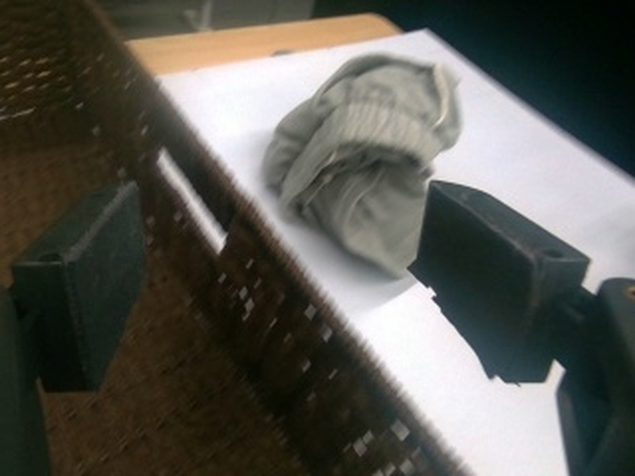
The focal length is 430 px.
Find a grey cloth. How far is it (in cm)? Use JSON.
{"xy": [360, 139], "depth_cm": 27.3}
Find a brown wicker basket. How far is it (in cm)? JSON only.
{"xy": [4, 118], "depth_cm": 33.8}
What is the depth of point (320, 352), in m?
0.177
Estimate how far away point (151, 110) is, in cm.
23.5
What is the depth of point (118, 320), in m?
0.092
